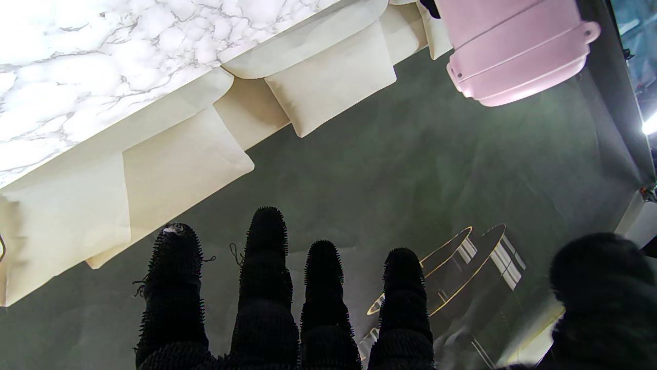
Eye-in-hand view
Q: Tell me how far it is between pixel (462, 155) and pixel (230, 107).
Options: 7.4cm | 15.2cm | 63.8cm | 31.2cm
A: 63.8cm
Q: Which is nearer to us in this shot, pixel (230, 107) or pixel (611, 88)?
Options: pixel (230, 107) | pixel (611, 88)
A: pixel (230, 107)
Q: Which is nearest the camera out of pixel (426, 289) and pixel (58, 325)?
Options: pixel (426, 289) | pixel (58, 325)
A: pixel (58, 325)
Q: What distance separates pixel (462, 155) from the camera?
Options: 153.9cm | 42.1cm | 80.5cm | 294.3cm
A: 80.5cm
